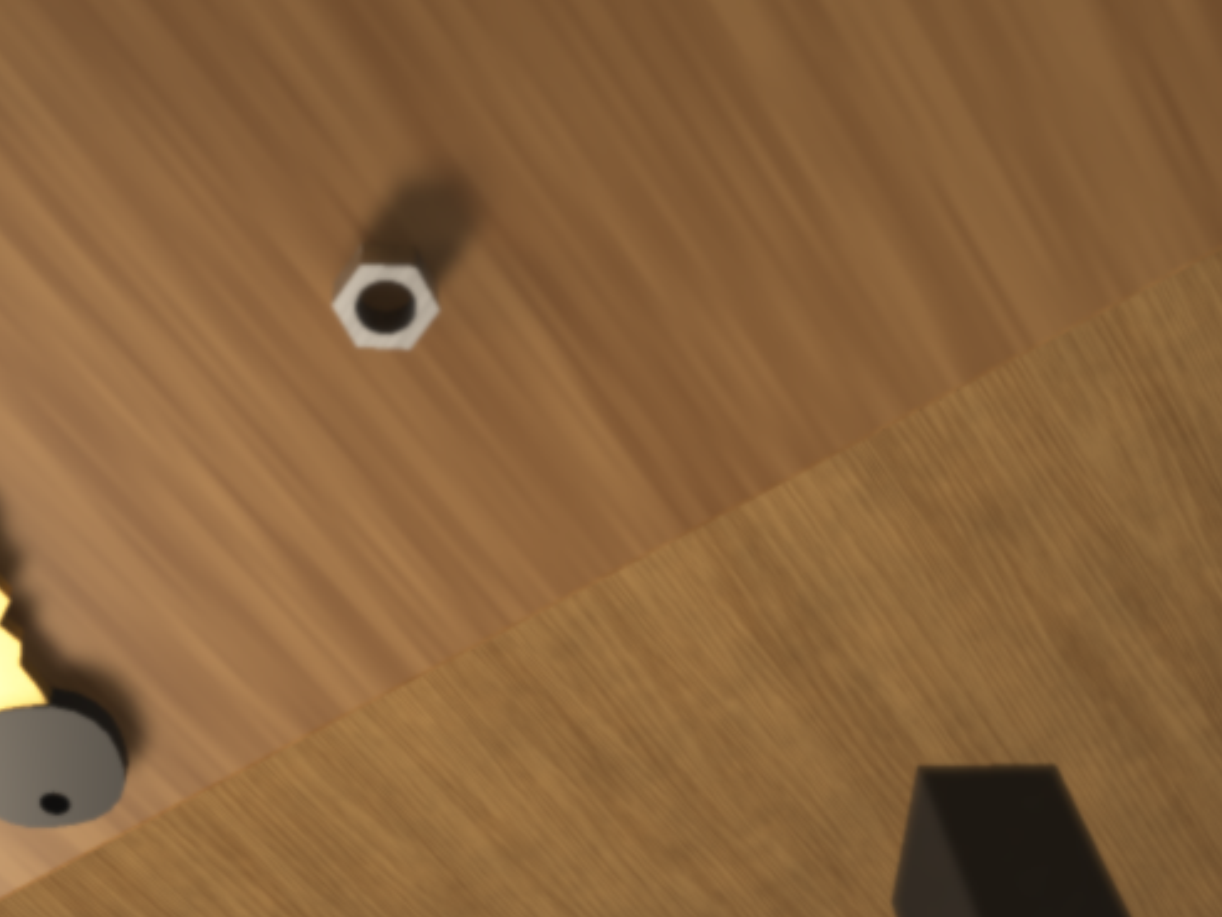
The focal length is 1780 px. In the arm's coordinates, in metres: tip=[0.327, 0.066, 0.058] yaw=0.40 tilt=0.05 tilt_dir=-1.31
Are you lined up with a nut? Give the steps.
Nut: pixel (385, 323)
Going straight down, the gripper lands at: (388, 256)
Gap right in the image ≈ 0.000 m
Gap up in the image ≈ -0.006 m
Image right, in the arm's axes = (cos(yaw), sin(yaw)) = (cos(0.40), sin(0.40)) = (0.921, 0.389)
Image up, in the arm's axes = (-sin(yaw), cos(yaw)) = (-0.389, 0.921)
Move = gap right · image right + gap up · image up = 0.000 · (0.921, 0.389) + (-0.006) · (-0.389, 0.921) = (0.002, -0.006) m
Goal = tip + move = (0.327, 0.066) + (0.002, -0.006) = (0.329, 0.060) m
Length of the move = √(0.002² + (-0.006)²) = 0.006 m
Lined up (within 0.02 m)? 0.006 < 0.02, so yes
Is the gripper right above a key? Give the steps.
Key: pixel (18, 707)
Going straight down, the gripper lands at: (388, 256)
Gap right in the image ≈ -0.046 m
Gap up in the image ≈ -0.060 m
Image right, in the arm's axes = (cos(yaw), sin(yaw)) = (cos(0.40), sin(0.40)) = (0.921, 0.389)
Image up, in the arm's axes = (-sin(yaw), cos(yaw)) = (-0.389, 0.921)
Move = gap right · image right + gap up · image up = -0.046 · (0.921, 0.389) + (-0.060) · (-0.389, 0.921) = (-0.019, -0.073) m
Goal = tip + move = (0.327, 0.066) + (-0.019, -0.073) = (0.308, -0.007) m
Length of the move = √((-0.019)² + (-0.073)²) = 0.075 m
Lined up (within 0.02 m)? 0.075 ≥ 0.02, so no
